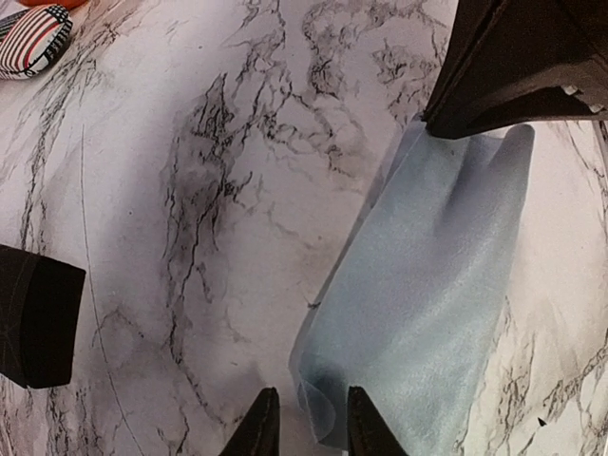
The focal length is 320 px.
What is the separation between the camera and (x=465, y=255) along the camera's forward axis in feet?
0.35

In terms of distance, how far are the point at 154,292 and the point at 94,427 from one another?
7.1 cm

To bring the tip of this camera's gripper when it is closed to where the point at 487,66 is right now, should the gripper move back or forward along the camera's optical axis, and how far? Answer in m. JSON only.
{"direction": "back", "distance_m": 0.025}

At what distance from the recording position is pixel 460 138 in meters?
0.12

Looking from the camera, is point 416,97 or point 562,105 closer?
point 562,105

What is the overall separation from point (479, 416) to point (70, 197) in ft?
0.69

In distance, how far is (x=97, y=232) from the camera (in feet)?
0.41

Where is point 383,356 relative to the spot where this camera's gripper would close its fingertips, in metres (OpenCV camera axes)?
(0.024, -0.011, 0.010)

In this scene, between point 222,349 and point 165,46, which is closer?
point 222,349

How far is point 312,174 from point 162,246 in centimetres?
6.8

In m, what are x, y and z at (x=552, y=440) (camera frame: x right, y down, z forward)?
(0.105, 0.089, 0.091)

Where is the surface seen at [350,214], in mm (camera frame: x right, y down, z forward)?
(15, -8, 123)

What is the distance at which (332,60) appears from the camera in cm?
14.6

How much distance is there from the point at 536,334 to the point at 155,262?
160 millimetres

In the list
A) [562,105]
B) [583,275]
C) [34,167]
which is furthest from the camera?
[34,167]

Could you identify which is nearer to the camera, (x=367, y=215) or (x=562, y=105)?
(x=562, y=105)

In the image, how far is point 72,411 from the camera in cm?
10.3

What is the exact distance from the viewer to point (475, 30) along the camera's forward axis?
67 mm

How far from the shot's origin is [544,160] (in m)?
0.13

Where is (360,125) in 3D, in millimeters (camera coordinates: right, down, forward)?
(22, -47, 134)

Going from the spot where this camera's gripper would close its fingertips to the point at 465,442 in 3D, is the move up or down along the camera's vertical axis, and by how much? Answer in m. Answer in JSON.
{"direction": "down", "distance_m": 0.027}

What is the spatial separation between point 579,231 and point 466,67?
0.335ft

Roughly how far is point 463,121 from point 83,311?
0.17m

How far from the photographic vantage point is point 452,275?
10.7cm

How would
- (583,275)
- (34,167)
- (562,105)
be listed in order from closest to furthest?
(562,105), (583,275), (34,167)

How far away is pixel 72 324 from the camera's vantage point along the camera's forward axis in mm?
111

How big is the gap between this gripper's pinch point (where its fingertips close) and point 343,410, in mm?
15
